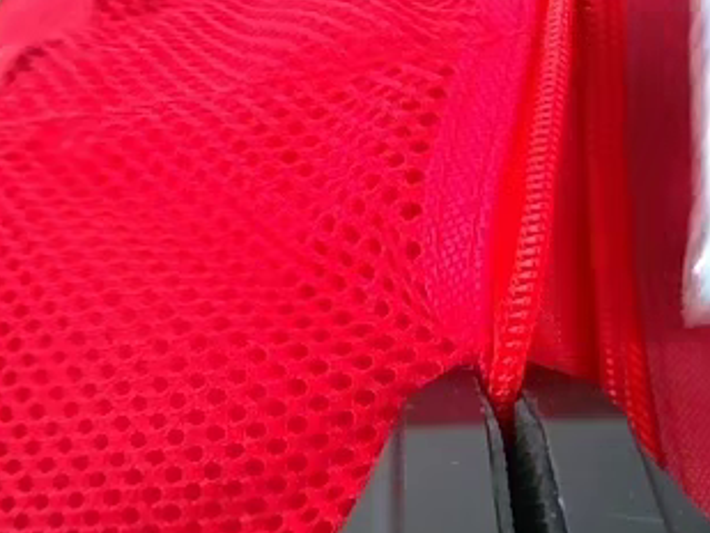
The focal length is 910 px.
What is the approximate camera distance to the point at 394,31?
149mm

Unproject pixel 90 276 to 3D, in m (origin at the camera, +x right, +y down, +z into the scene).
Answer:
(-0.042, 0.002, 0.149)

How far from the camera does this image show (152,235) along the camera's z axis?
14.8 cm

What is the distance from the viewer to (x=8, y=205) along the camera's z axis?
6.62 inches

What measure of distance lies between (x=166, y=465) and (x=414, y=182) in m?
0.052

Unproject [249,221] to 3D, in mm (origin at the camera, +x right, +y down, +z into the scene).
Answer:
(-16, -7, 140)

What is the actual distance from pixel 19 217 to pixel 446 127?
81 millimetres

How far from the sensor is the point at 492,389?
0.089m

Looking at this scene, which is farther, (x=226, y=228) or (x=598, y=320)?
(x=226, y=228)

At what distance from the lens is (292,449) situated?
4.63 inches

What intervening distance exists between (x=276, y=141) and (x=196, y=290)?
0.091 feet

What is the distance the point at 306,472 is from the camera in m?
0.116

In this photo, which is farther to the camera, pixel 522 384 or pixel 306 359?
pixel 306 359

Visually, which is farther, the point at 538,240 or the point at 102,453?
the point at 102,453

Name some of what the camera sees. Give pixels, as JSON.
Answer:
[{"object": "mesh pocket", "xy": [244, 217]}]

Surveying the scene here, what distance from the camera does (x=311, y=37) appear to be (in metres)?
0.158

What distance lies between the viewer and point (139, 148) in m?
0.162
